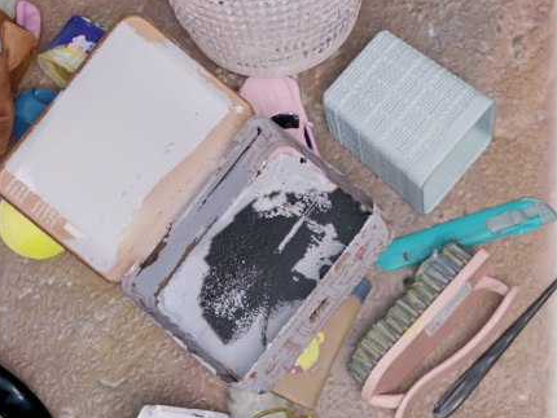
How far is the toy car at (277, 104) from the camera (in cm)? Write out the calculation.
Opposite edges: (240, 89), (316, 143)
Actual span ≈ 7.7 cm
Span in the image = √((316 − 240)² + (143 − 89)²) = 93 px
Focal length ≈ 1190 px
Distance from the camera = focal length × actual span / span in the image = 1190 × 7.7 / 93 = 98.5 cm
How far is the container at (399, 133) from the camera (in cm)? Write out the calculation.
Opposite edges: (346, 67), (467, 170)
Actual span ≈ 12.6 cm
Span in the image = √((467 − 346)² + (170 − 67)²) = 159 px
Distance from the camera = focal length × actual span / span in the image = 1190 × 12.6 / 159 = 94.3 cm
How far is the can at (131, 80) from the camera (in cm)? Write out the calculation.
Opposite edges: (141, 17), (35, 154)
Actual span ≈ 14.2 cm
Span in the image = √((141 − 35)² + (154 − 17)²) = 173 px
Distance from the camera = focal length × actual span / span in the image = 1190 × 14.2 / 173 = 97.7 cm
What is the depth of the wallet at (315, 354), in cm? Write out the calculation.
Opposite edges: (361, 280), (301, 408)
Actual span ≈ 11.3 cm
Span in the image = √((361 − 301)² + (408 − 280)²) = 141 px
Distance from the camera = focal length × actual span / span in the image = 1190 × 11.3 / 141 = 95.4 cm
